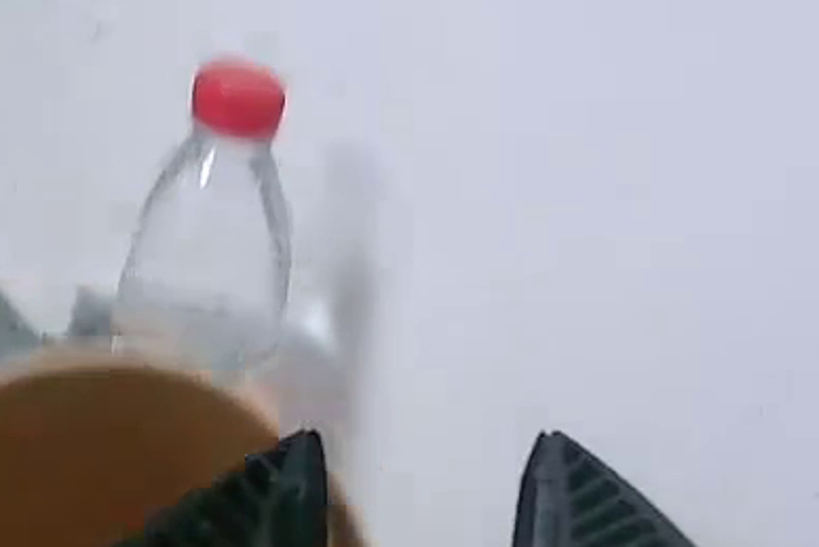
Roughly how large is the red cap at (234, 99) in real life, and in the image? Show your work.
Real size ≈ 2.9 cm
Endpoints: (193, 99), (283, 99)
Size in pixels = 283 − 193 = 90 px
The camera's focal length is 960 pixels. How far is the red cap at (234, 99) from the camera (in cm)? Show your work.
Distance from the camera = focal length × real size ÷ size in pixels = 960 × 2.9 ÷ 90 = 30.9 cm
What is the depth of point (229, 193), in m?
0.322
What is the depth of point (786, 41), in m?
0.298
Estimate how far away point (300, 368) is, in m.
0.442
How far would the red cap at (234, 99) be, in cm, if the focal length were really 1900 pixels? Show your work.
Distance from the camera = focal length × real size ÷ size in pixels = 1900 × 2.9 ÷ 90 = 61.2 cm
